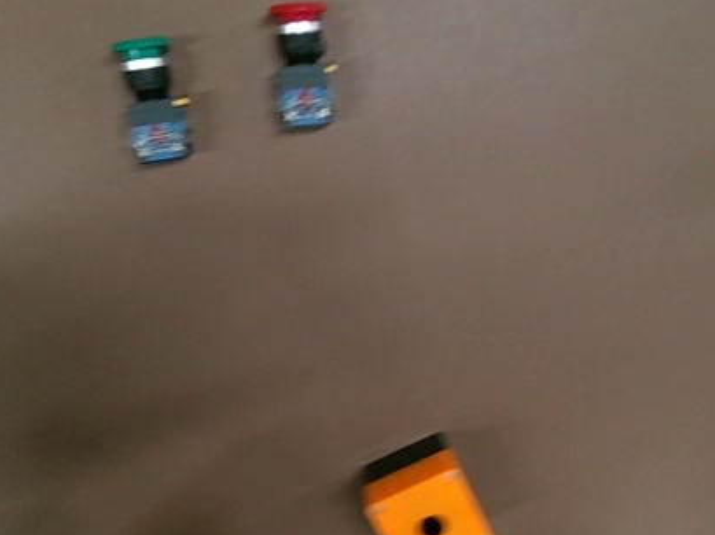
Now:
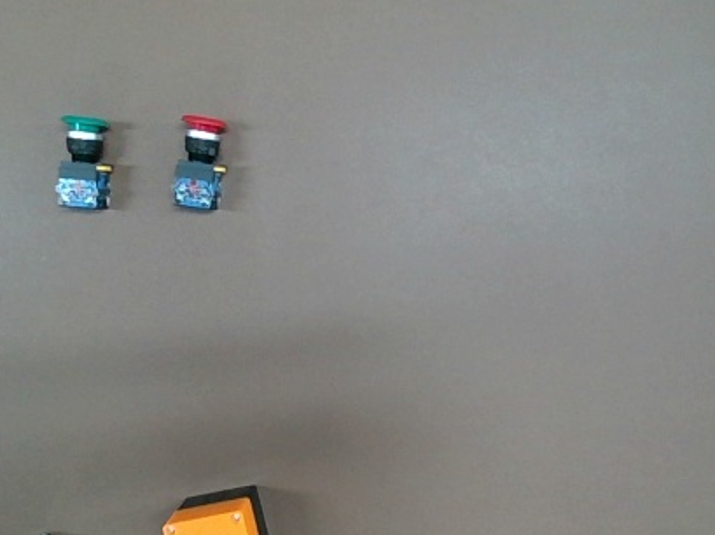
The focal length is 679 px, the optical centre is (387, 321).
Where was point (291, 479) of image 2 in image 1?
[479, 416]
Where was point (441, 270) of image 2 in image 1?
[613, 135]
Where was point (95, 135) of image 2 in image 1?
[158, 60]
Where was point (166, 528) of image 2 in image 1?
[374, 507]
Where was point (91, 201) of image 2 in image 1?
[179, 149]
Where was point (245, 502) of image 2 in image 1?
[447, 456]
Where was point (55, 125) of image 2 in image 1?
[105, 59]
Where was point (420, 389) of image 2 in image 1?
[608, 280]
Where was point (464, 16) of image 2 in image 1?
out of view
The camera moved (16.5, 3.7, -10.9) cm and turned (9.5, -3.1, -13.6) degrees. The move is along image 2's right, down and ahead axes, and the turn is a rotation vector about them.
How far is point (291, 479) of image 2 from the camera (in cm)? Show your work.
In image 1: (479, 416)
Lens distortion: small
With the camera's turn undone = (479, 416) rotated by (-9.5, 3.1, 13.6) degrees = (481, 560)
Parallax in x = 481 - 291 = 190 px
Pixels from centre = 481 - 387 = 94 px
Depth = (focal length * move right - pixels from centre * move ahead) / parallax = (679 * 16.5 - 94 * (-10.9)) / 190 = (11203.5 - (-1024.6)) / 190 = 12228.1 / 190 = 64.4 cm
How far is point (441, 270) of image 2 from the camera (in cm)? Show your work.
In image 1: (613, 135)
Lens distortion: small
With the camera's turn undone = (613, 135) rotated by (-9.5, 3.1, 13.6) degrees = (673, 310)
Parallax in x = 673 - 441 = 232 px
Pixels from centre = 673 - 387 = 286 px
Depth = (focal length * move right - pixels from centre * move ahead) / parallax = (679 * 16.5 - 286 * (-10.9)) / 232 = (11203.5 - (-3117.4)) / 232 = 14320.9 / 232 = 61.7 cm
